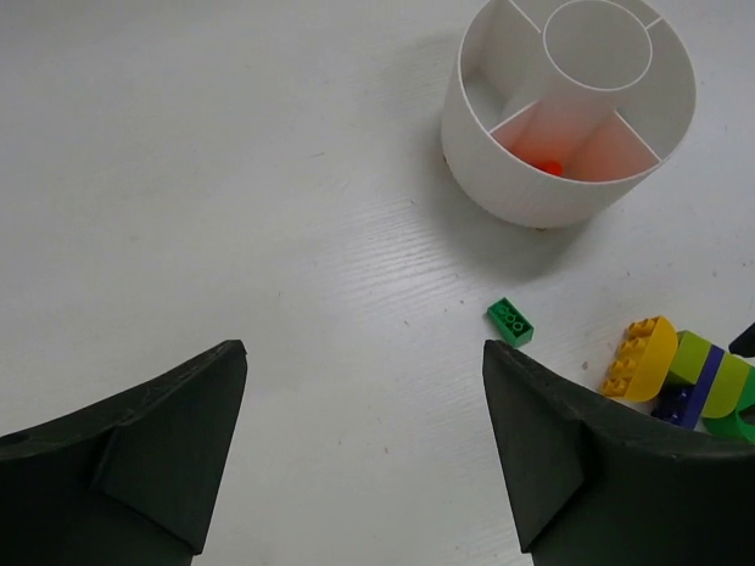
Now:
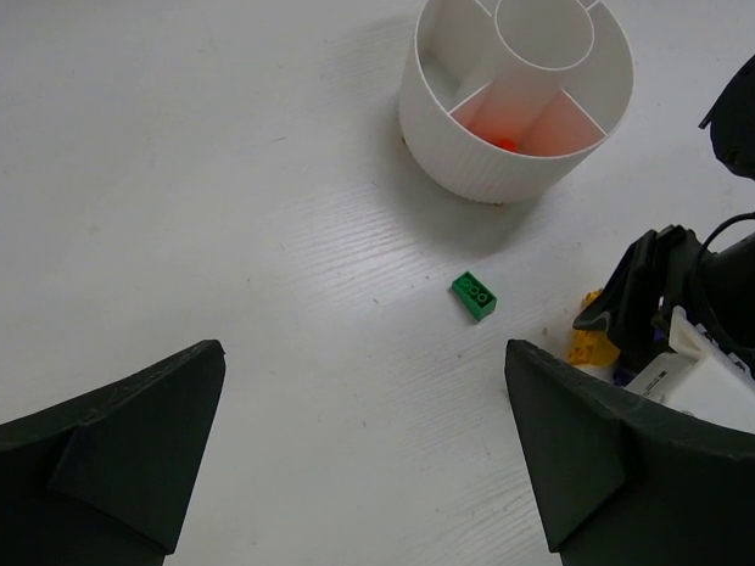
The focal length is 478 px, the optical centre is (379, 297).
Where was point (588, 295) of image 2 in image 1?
[632, 325]
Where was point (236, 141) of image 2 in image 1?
[277, 156]
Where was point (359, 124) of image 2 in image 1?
[401, 142]
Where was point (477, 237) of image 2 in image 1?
[517, 262]
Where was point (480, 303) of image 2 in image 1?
[515, 332]
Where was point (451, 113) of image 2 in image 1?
[491, 134]
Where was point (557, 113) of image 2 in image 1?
[607, 136]
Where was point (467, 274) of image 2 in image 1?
[503, 300]
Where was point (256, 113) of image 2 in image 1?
[298, 128]
